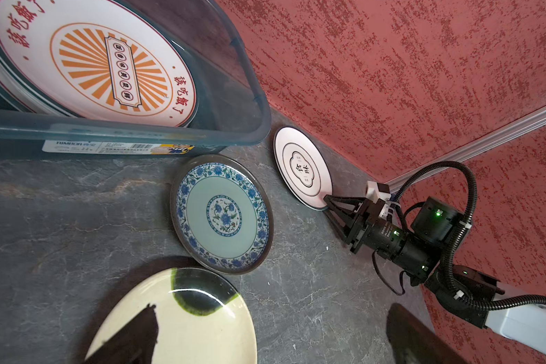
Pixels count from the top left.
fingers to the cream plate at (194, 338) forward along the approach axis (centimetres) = 7.9
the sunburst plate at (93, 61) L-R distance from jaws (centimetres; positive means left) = 17.8
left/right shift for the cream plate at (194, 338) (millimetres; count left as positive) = 73
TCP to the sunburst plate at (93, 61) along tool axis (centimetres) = 20.5
